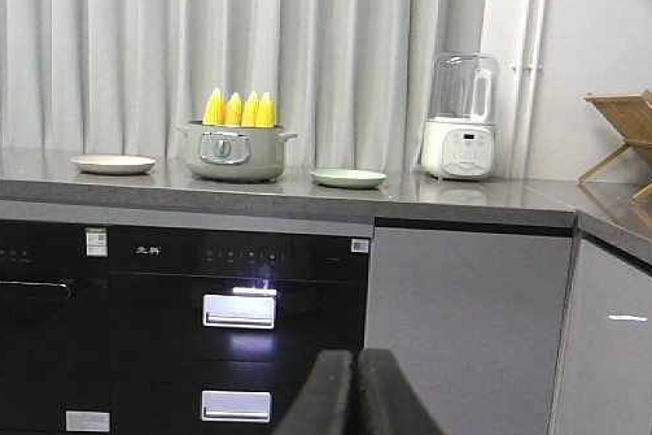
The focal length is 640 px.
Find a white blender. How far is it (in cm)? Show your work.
Position in the image: (459, 127)
Edges: (457, 178), (461, 53)
Span in pixels = sqrt((461 - 457)^2 + (178 - 53)^2) = 125 px
True span ≈ 36.0 cm
Depth = focal length * true span / span in pixels = 640 * 36.0 / 125 = 184.3 cm
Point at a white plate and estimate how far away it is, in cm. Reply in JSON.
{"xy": [103, 165], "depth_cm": 155.4}
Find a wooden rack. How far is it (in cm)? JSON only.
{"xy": [647, 126], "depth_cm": 173.0}
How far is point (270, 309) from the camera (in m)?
1.499
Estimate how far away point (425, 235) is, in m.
1.464
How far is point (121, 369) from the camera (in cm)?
151.5
